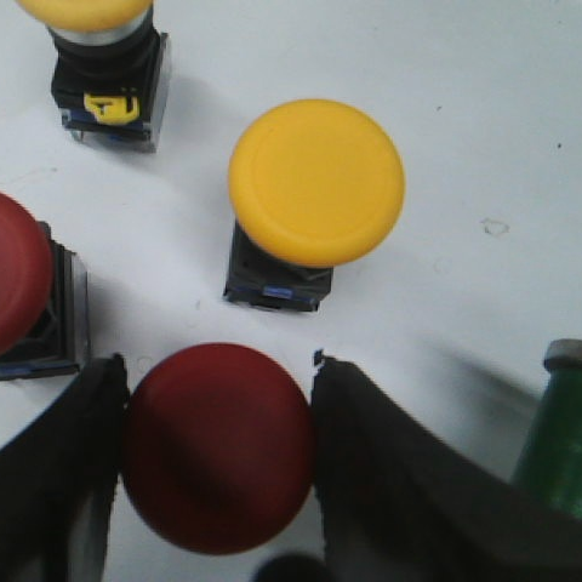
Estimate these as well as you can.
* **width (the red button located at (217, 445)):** 37mm
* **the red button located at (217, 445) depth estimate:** 112mm
